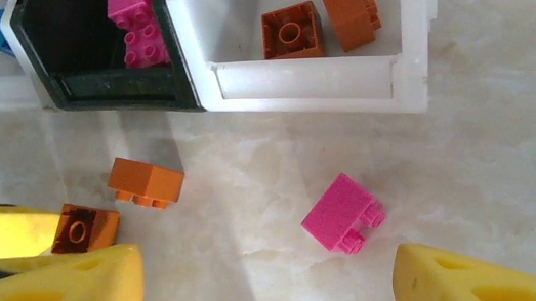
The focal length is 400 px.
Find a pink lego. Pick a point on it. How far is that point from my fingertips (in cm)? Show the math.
Where the fingertips would meet: pixel (269, 265), depth ≈ 9.3 cm
Pink lego: pixel (340, 214), depth ≈ 18.3 cm
Forward = object depth − fingertip depth = 18.3 − 9.3 = 9.0 cm
Right of the fingertips ≈ 3.3 cm
Down from the fingertips ≈ 1.1 cm
Distance = √(forward² + right² + down²) = √(9.0² + 3.3² + 1.1²) = 9.6 cm
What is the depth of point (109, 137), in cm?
29.5
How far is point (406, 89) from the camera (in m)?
0.18
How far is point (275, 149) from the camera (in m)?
0.24
